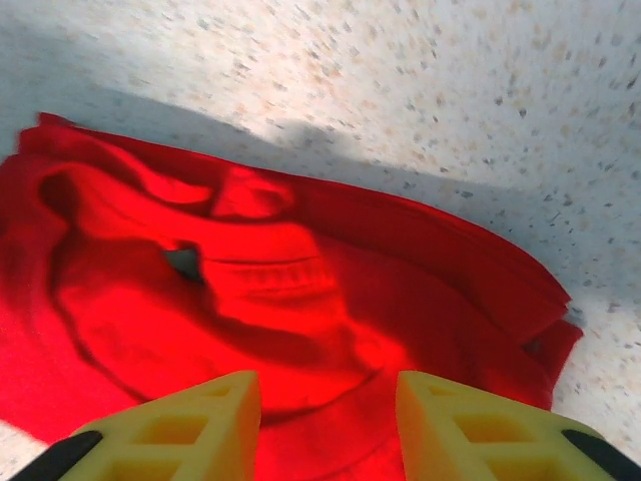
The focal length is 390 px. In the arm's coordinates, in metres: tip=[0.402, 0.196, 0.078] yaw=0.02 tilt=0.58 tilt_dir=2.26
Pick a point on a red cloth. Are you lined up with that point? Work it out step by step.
Red cloth: at (339, 286)
Going straight down, the gripper lands at: (369, 350)
Offset right in the image ≈ -0.008 m
Offset up in the image ≈ 0.021 m
Image right, in the arm's axes = (cos(yaw), sin(yaw)) = (cos(0.02), sin(0.02)) = (1.000, 0.020)
Image up, in the arm's axes = (-sin(yaw), cos(yaw)) = (-0.020, 1.000)
Move = offset right × image right + offset up × image up = -0.008 × (1.000, 0.020) + 0.021 × (-0.020, 1.000) = (-0.008, 0.021) m
Target = tip + move = (0.402, 0.196) + (-0.008, 0.021) = (0.394, 0.217) m
Length of the move = √((-0.008)² + 0.021²) = 0.022 m
Lined up (within 0.02 m)? 0.022 ≥ 0.02, so no
